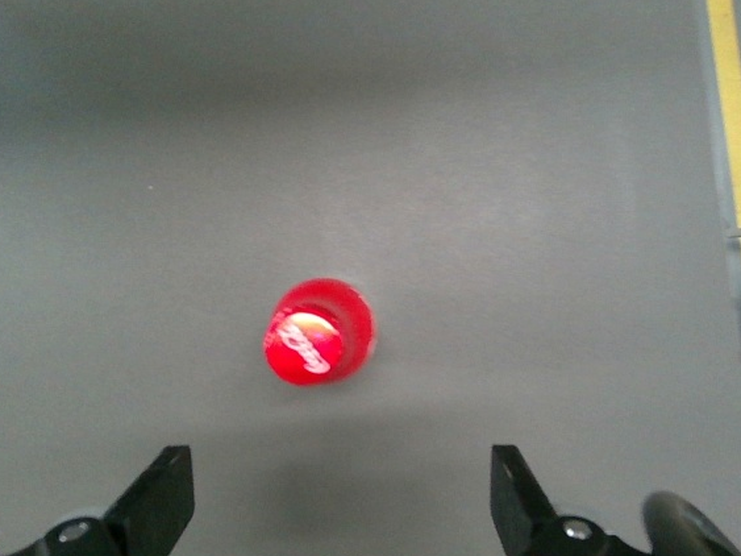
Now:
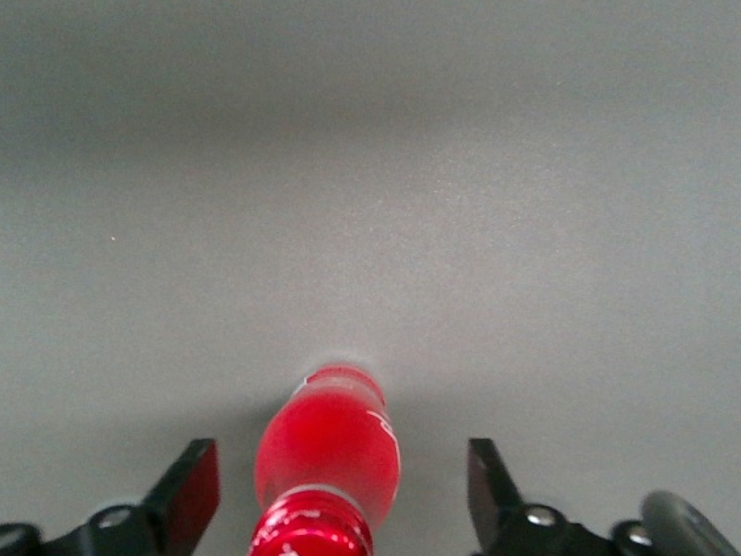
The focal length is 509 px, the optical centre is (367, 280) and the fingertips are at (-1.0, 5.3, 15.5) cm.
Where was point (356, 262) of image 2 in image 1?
[348, 203]
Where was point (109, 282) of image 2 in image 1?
[147, 223]
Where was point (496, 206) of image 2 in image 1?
[463, 155]
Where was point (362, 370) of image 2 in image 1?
[352, 287]
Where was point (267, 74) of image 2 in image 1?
[272, 50]
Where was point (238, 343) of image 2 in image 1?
[251, 269]
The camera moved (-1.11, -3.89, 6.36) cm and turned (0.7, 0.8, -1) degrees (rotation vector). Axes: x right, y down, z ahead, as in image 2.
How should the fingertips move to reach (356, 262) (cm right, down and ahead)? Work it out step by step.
In image 1: (348, 203)
Lens distortion: small
Without the rotation = (348, 203) rotated by (-0.7, -0.8, 1) degrees = (342, 209)
Shift in y = 209 − 262 = -53 px
Pixels from centre = 209 − 280 = -71 px
Depth = (focal length × move down − pixels from centre × move ahead) ÷ shift = (509 × (-3.89) − (-71) × 6.36) ÷ (-53) = (-1980.01 − (-451.56)) ÷ (-53) = -1528.45 ÷ (-53) = 28.8 cm
Right of the camera = (x − centre x) × depth ÷ focal length = (356 − 367) × 28.8 ÷ 509 = -0.6 cm
Down from the camera = (y − centre y) × depth ÷ focal length = (262 − 280) × 28.8 ÷ 509 = -1.0 cm
From the fingertips = (right, down, depth) − fingertips = (-0.6, -1.0, 28.8) − (-1.0, 5.3, 15.5) = (0.4, -6.3, 13.3) cm
If I closed now, would that point be between the fingertips? no
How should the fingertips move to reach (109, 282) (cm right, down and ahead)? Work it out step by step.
In image 1: (147, 223)
Lens distortion: small
Without the rotation = (147, 223) rotated by (-0.7, -0.8, 1) degrees = (140, 225)
Shift in y = 225 − 282 = -57 px
Pixels from centre = 225 − 280 = -55 px
Depth = (focal length × move down − pixels from centre × move ahead) ÷ shift = (509 × (-3.89) − (-55) × 6.36) ÷ (-57) = (-1980.01 − (-349.8)) ÷ (-57) = -1630.21 ÷ (-57) = 28.6 cm
Right of the camera = (x − centre x) × depth ÷ focal length = (109 − 367) × 28.6 ÷ 509 = -14.5 cm
Down from the camera = (y − centre y) × depth ÷ focal length = (282 − 280) × 28.6 ÷ 509 = 0.1 cm
From the fingertips = (right, down, depth) − fingertips = (-14.5, 0.1, 28.6) − (-1.0, 5.3, 15.5) = (-13.5, -5.2, 13.1) cm
If I closed now, would that point be between the fingertips? no
